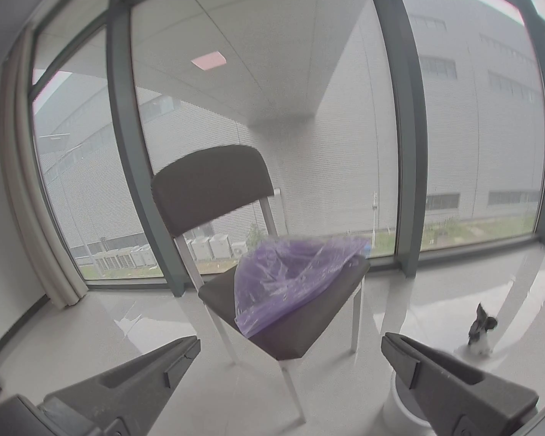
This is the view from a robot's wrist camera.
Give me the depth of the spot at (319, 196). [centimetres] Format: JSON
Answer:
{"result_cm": 105.4}
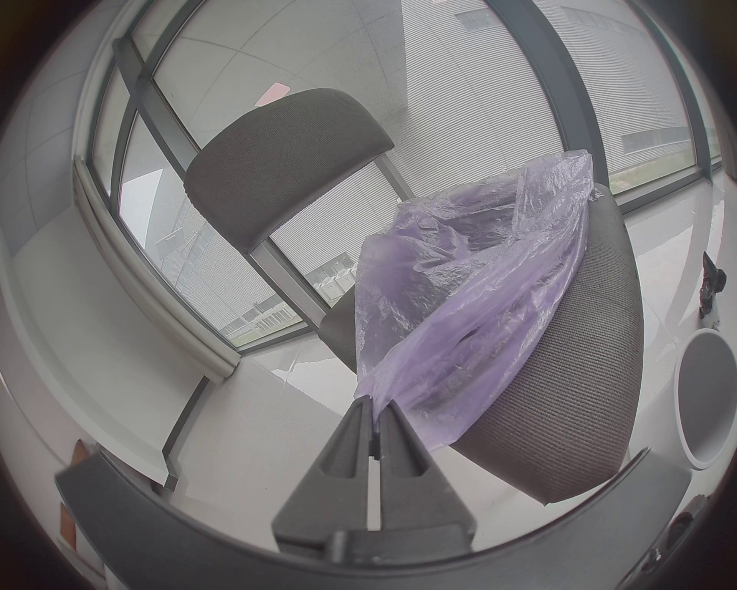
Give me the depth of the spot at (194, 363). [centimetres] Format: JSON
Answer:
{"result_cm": 146.0}
